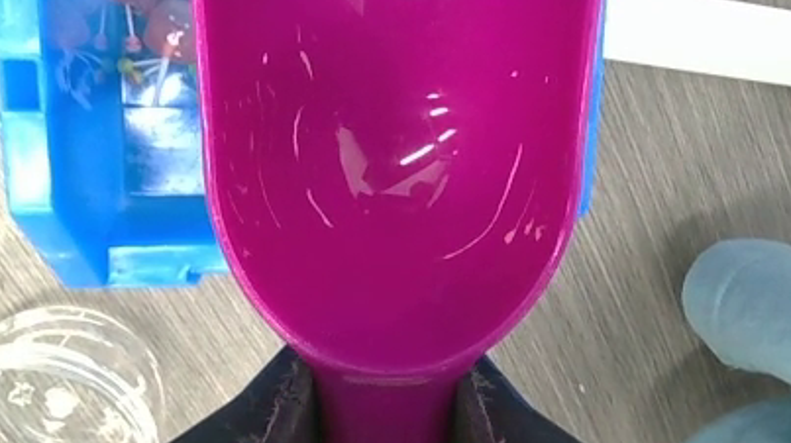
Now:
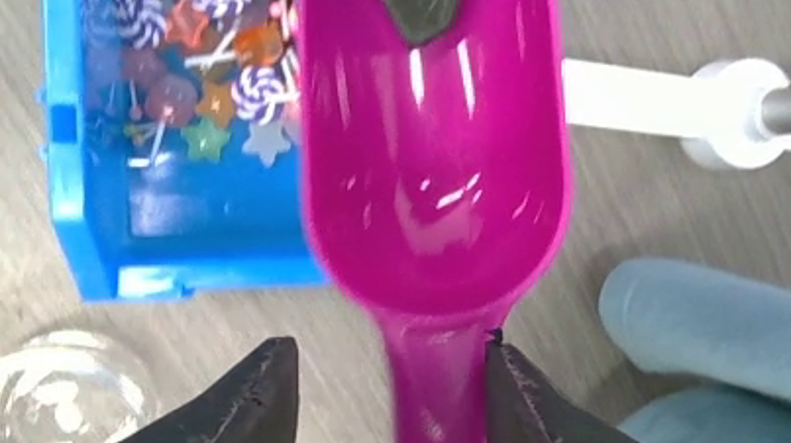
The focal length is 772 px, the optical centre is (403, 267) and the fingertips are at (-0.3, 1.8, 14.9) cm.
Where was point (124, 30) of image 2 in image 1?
out of view
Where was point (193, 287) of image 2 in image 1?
[199, 271]
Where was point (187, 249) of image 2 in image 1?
[192, 224]
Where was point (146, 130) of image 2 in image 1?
[145, 67]
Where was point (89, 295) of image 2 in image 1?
[71, 282]
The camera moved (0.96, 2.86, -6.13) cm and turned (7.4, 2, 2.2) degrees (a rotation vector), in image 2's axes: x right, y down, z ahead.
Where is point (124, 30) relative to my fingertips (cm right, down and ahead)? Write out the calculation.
Match in image 1: out of view, so can't triangulate
Depth by eye ≈ 32.9 cm
Right of the camera = (x − centre x) × depth / focal length = (124 − 403) × 32.9 / 772 = -11.9 cm
Down from the camera = (y − centre y) × depth / focal length = (30 − 267) × 32.9 / 772 = -10.1 cm
From the fingertips = (right, down, depth) − fingertips = (-11.9, -10.1, 32.9) − (-0.3, 1.8, 14.9) = (-11.6, -11.9, 18.0) cm
Is that point where the fingertips would close? no
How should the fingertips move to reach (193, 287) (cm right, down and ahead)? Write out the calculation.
Match in image 1: (199, 271)
Lens distortion: small
Without the rotation = (199, 271) rotated by (-7.4, -2, -2.2) degrees = (170, 380)
Shift in y = 380 − 287 = 93 px
Pixels from centre = 380 − 267 = 113 px
Depth = (focal length × move down − pixels from centre × move ahead) / shift = (772 × 2.86 − 113 × (-6.13)) / 93 = (2207.92 − (-692.69)) / 93 = 2900.61 / 93 = 31.2 cm
Right of the camera = (x − centre x) × depth / focal length = (193 − 403) × 31.2 / 772 = -8.5 cm
Down from the camera = (y − centre y) × depth / focal length = (287 − 267) × 31.2 / 772 = 0.8 cm
From the fingertips = (right, down, depth) − fingertips = (-8.5, 0.8, 31.2) − (-0.3, 1.8, 14.9) = (-8.2, -1.0, 16.3) cm
Is that point where the fingertips would close? no
